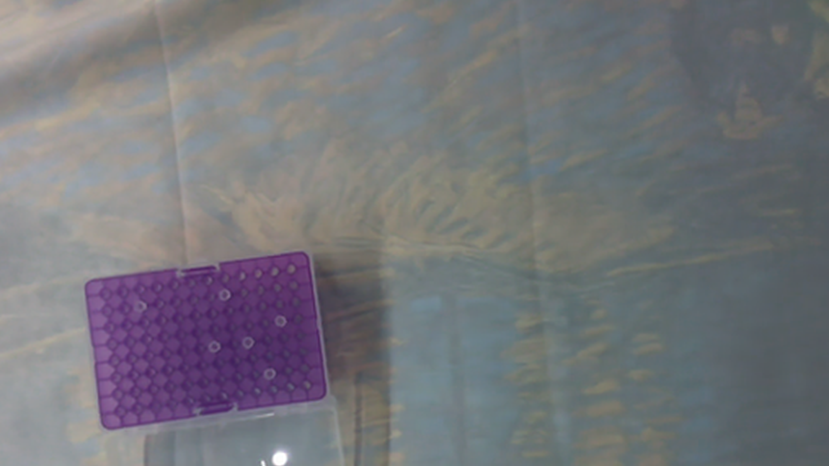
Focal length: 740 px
Next: overall length of the purple holder.
A: 68 millimetres B: 118 millimetres
Answer: B: 118 millimetres
